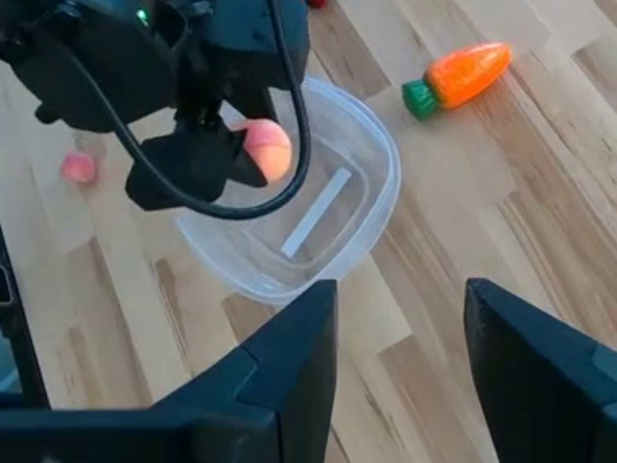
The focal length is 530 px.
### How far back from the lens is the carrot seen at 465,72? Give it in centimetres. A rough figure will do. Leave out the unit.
42

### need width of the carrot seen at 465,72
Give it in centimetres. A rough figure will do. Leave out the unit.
4

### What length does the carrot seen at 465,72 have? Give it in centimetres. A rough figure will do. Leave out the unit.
9

